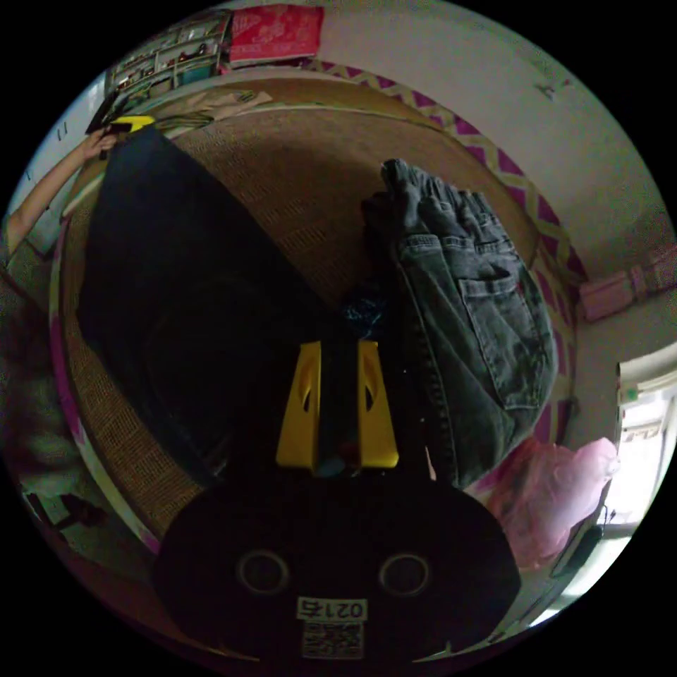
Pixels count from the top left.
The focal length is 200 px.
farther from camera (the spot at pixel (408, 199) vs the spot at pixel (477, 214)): The spot at pixel (477, 214).
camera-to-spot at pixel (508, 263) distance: 25.6 centimetres.
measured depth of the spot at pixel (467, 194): 25.5 centimetres.
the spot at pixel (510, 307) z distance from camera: 24.9 centimetres.
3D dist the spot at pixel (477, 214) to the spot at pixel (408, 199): 17.6 centimetres.
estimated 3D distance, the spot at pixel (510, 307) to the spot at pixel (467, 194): 22.1 centimetres.
